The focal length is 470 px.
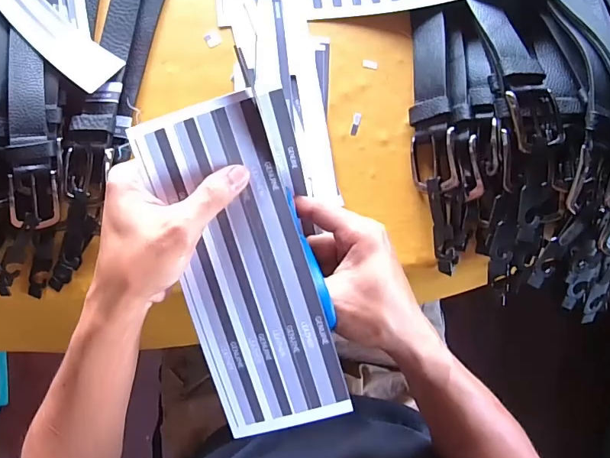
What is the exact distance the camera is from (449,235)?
0.394 meters

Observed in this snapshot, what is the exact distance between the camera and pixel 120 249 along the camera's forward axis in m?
0.255

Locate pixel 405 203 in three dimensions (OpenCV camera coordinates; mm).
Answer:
(88, -21, 408)

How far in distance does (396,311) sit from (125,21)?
359 mm

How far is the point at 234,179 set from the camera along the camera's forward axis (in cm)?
28.0

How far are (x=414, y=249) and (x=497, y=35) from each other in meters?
0.201

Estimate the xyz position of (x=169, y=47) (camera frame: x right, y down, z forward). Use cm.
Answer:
(-12.5, -17.1, 40.8)

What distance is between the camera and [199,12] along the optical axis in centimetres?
41.3

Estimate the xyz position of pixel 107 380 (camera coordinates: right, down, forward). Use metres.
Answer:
(-0.128, 0.105, 0.285)

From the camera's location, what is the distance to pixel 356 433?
433 millimetres

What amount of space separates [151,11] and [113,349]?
1.058 feet

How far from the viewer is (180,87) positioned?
0.404 metres

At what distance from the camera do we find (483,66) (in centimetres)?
39.8

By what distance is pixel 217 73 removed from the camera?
407mm

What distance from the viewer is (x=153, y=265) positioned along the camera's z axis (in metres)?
0.256

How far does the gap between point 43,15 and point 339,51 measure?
0.292 metres
